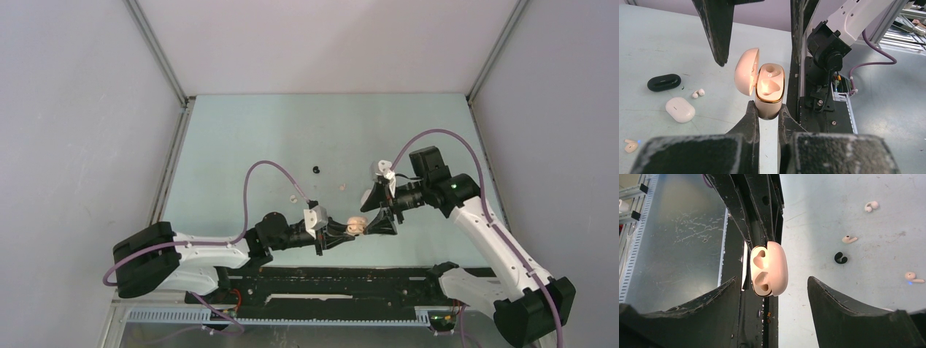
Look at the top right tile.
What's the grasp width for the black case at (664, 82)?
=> 0.034 meters
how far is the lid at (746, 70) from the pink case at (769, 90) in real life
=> 0.024 meters
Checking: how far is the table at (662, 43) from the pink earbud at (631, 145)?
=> 0.333 meters
